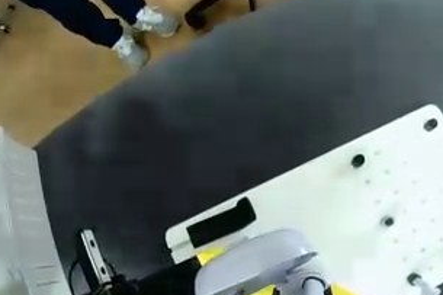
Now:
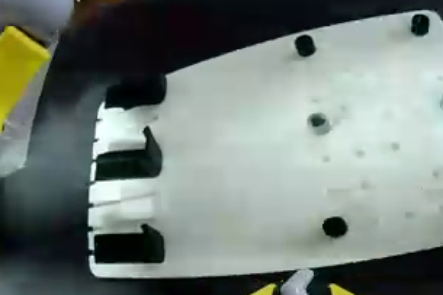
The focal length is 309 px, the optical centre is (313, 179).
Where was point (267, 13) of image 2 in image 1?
[305, 122]
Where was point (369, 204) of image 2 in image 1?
[425, 259]
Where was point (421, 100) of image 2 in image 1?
[441, 184]
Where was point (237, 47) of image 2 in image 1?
[292, 160]
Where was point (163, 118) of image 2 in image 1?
[254, 236]
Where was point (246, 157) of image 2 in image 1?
[342, 253]
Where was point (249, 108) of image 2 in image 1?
[331, 217]
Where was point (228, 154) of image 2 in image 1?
[328, 254]
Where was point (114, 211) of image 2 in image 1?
out of view
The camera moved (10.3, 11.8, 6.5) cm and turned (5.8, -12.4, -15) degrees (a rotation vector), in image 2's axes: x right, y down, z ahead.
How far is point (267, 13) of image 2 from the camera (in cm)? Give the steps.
Same point in image 1: (305, 122)
Lens distortion: too large to triangulate
Estimated depth ≈ 22.4 cm
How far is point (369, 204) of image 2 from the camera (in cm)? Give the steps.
Same point in image 1: (425, 259)
Lens distortion: too large to triangulate
Estimated depth ≈ 16.6 cm
